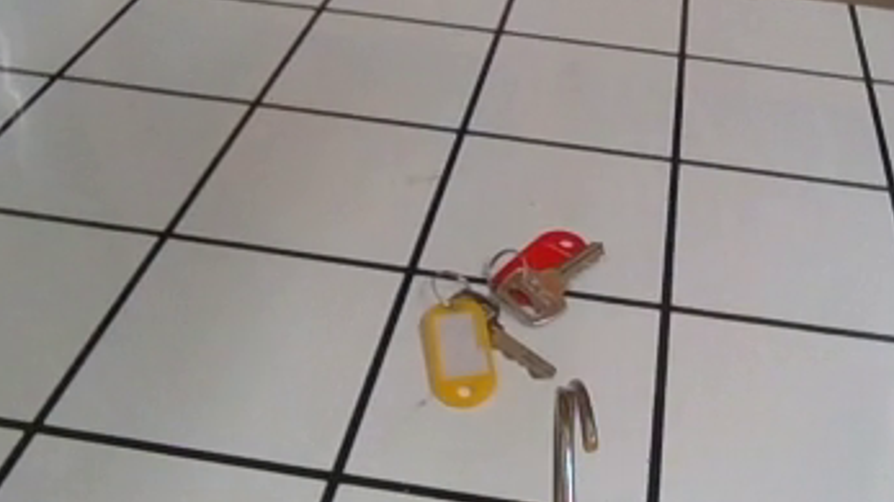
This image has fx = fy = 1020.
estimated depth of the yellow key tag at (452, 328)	37.5 cm.
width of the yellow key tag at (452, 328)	2.3 cm.
